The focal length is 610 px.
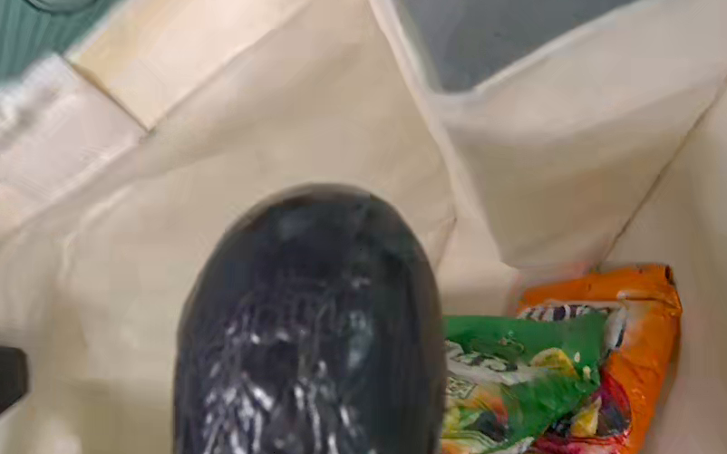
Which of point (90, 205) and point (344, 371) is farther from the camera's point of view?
point (90, 205)

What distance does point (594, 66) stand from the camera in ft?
0.392

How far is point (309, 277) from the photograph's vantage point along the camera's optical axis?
72mm

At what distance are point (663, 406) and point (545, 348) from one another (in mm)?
50

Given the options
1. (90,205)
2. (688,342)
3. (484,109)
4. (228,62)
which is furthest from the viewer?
(688,342)

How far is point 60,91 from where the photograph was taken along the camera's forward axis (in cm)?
14.6

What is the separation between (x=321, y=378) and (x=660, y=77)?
95mm

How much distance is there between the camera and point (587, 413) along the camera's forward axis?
0.262 metres

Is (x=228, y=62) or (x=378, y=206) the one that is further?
(x=228, y=62)

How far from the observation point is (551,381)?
0.269 metres

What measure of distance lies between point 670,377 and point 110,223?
0.734 feet

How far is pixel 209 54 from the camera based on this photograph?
0.506ft

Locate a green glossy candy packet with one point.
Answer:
[516,376]

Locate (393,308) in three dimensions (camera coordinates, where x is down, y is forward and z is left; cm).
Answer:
(0.9, 7.6, -0.3)

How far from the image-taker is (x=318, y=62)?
181 mm

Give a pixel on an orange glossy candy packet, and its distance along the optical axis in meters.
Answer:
(629, 358), 0.264 meters

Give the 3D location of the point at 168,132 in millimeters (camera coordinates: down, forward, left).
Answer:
(-25, 168, 56)

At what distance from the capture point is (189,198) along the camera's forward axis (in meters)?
0.209
